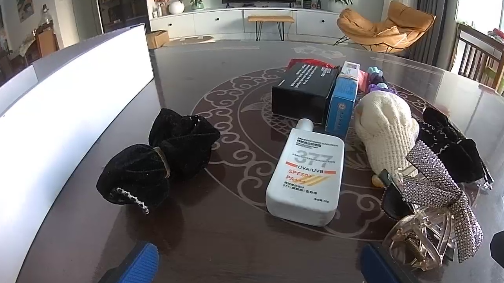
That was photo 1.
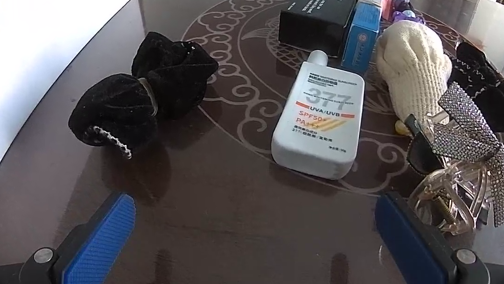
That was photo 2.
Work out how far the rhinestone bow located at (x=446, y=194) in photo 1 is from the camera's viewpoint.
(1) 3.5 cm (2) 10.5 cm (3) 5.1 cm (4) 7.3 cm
2
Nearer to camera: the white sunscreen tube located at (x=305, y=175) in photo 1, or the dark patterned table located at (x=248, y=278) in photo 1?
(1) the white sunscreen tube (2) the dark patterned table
2
